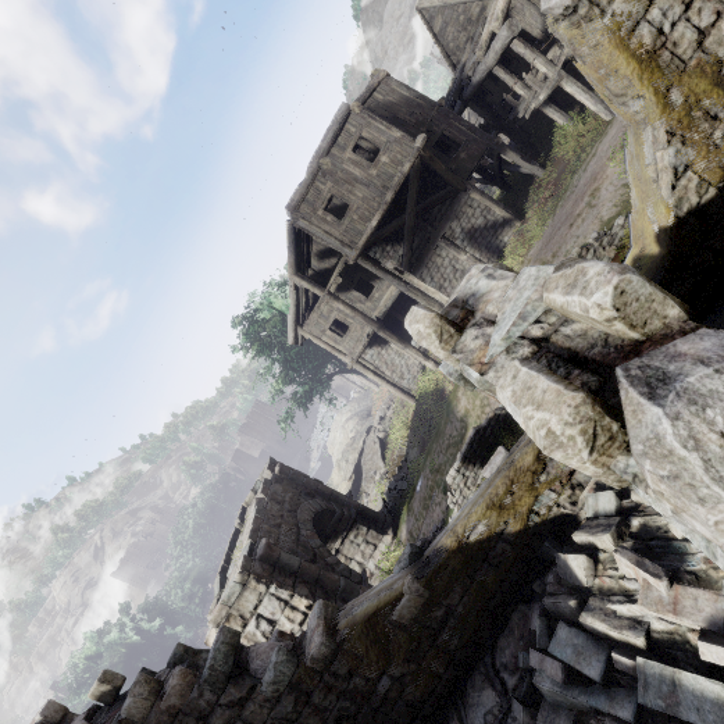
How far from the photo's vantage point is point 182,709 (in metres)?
7.04

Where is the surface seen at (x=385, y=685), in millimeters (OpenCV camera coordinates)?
(377, 4855, 7093)

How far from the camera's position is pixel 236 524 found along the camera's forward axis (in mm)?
17304

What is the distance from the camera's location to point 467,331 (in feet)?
8.45

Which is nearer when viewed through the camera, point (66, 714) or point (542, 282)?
point (542, 282)

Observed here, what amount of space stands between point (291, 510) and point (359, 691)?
9.04 m

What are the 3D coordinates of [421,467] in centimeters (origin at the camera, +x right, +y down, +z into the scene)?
(240, 409, 1783)

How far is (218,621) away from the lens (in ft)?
38.7

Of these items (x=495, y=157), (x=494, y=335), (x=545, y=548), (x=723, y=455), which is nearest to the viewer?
(x=723, y=455)

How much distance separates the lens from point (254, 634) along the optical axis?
1200 cm

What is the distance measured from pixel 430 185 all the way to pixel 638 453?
61.6 feet

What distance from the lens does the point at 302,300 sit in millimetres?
23737

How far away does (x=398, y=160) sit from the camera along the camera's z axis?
1602 centimetres

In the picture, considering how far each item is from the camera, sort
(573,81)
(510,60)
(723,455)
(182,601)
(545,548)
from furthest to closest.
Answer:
(182,601) > (510,60) > (573,81) > (545,548) > (723,455)

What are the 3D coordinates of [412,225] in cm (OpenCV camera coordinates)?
(206, -558, 1762)

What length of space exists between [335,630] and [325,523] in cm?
1057

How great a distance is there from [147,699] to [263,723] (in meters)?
1.72

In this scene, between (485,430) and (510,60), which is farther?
(510,60)

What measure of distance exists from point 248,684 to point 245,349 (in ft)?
85.8

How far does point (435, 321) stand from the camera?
2.54 m

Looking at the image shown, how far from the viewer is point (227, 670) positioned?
6.94 meters

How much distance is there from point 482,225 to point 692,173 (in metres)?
13.6

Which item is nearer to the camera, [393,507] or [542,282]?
[542,282]
